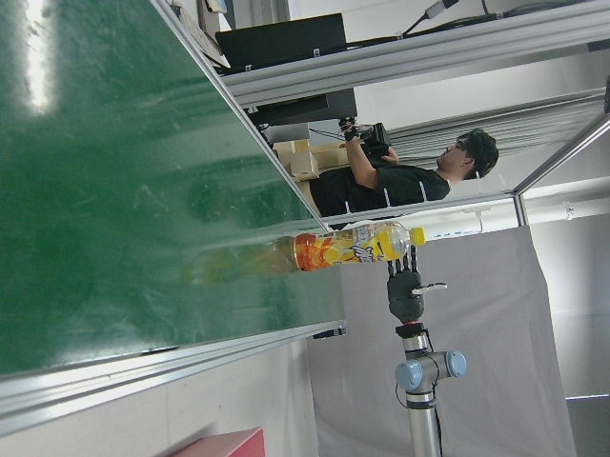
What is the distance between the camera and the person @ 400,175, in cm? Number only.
190.3
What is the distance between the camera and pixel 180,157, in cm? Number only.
32.0
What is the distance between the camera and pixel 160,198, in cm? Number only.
27.8
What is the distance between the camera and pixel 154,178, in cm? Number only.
27.5
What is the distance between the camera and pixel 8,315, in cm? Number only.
15.5
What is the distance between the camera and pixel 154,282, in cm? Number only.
25.7
